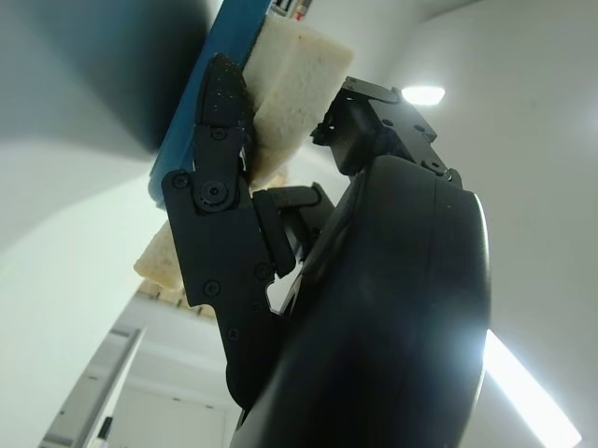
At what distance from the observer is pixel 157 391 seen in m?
3.456

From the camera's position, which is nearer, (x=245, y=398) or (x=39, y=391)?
(x=245, y=398)

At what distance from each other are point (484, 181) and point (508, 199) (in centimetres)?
33.0

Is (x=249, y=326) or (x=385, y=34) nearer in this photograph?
(x=249, y=326)

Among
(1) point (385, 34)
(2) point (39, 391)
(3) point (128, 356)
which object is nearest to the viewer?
(2) point (39, 391)

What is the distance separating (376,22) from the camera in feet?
14.404

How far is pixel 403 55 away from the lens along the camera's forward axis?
4.562 m

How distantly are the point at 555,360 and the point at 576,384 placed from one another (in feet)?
0.549

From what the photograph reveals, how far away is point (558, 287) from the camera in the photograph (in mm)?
1790

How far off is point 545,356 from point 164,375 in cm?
376.6

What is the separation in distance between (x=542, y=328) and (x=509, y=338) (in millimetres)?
253

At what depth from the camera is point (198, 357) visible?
355.1cm

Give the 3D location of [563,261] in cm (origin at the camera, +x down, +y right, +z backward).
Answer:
(27.8, 179.2, -179.1)

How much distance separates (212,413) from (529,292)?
3.621m

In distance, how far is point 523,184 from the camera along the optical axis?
2.194 meters

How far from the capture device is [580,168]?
5.914 feet

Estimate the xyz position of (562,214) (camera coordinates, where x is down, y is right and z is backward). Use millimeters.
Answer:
(-34, 1851, -1859)

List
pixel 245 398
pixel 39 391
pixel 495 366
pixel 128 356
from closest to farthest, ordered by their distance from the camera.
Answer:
pixel 245 398 → pixel 39 391 → pixel 128 356 → pixel 495 366

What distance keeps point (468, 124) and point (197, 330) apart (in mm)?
3915

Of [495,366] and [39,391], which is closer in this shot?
[39,391]

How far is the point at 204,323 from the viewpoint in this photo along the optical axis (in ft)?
11.640

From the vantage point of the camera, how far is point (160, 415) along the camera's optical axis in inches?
125.52

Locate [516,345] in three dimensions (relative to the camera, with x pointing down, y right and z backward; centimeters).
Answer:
(89.8, 160.9, -195.7)
